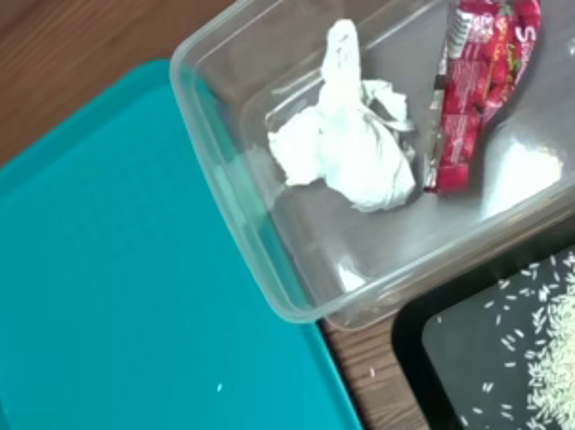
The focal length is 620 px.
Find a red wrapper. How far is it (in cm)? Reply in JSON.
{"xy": [495, 27], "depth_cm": 38.2}
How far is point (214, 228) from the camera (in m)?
0.463
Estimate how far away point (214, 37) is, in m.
0.359
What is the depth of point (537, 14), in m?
0.369
